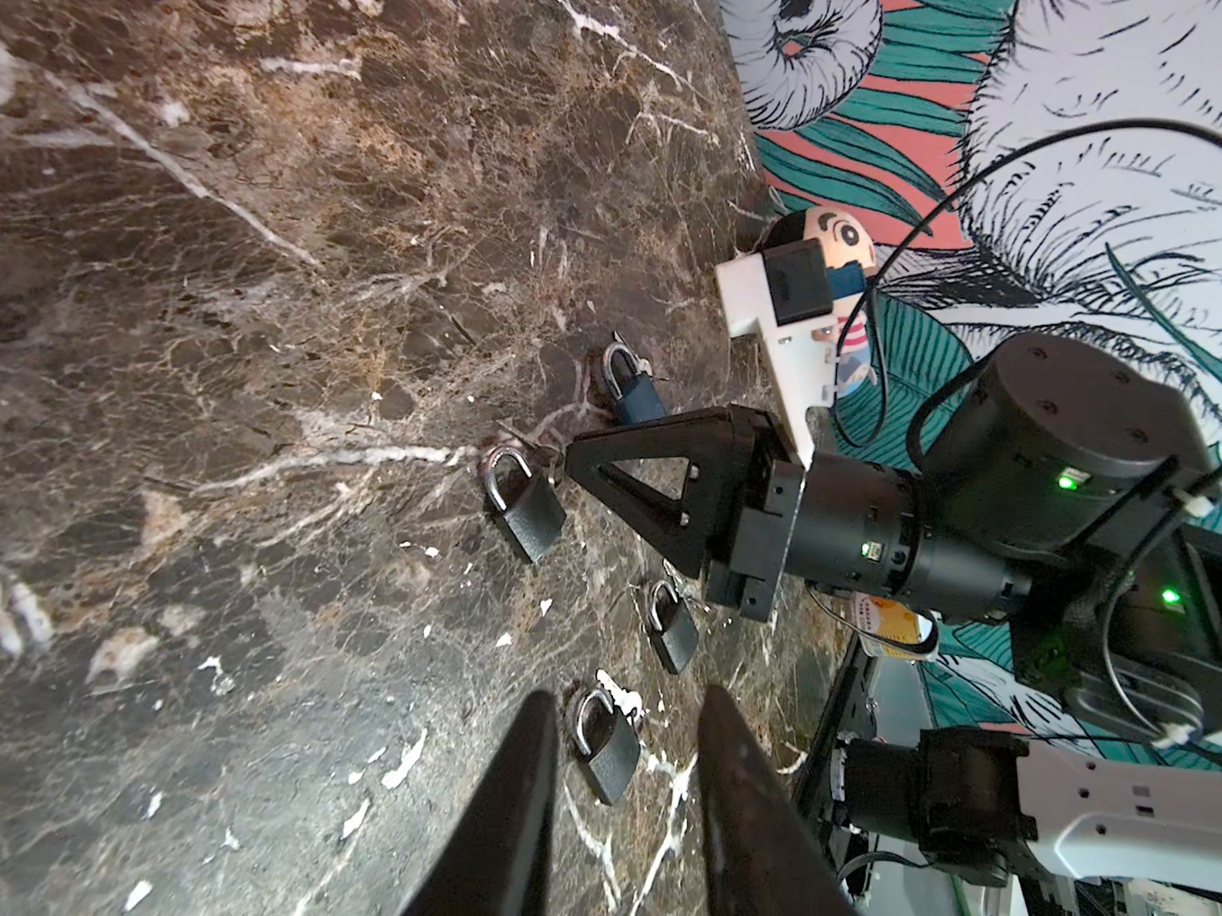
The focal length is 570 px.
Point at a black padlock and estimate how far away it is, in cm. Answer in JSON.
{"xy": [532, 520], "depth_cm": 26.9}
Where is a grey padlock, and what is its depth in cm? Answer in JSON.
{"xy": [600, 731], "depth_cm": 29.0}
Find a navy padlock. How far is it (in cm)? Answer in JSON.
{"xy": [628, 397], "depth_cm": 34.1}
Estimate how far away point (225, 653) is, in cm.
17.9
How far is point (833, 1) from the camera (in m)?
0.61
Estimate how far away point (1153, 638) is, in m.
0.22
